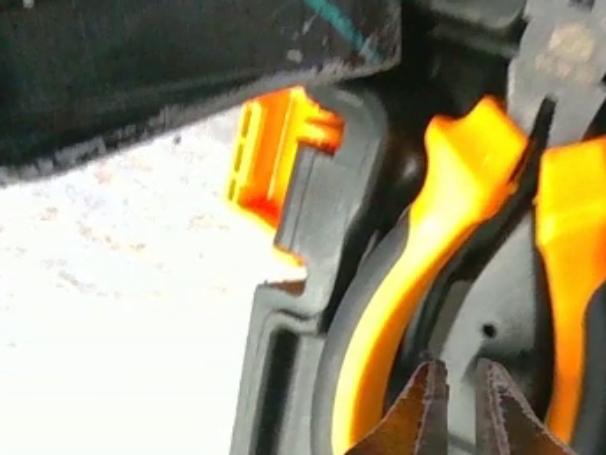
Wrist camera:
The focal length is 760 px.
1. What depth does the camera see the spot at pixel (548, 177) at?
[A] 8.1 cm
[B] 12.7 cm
B
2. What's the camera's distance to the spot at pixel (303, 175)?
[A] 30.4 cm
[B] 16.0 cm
B
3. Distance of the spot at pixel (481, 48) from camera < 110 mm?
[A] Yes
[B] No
B
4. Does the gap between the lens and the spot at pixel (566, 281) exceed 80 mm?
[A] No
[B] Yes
B
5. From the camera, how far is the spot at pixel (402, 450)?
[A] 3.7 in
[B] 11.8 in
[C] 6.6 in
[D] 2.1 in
A
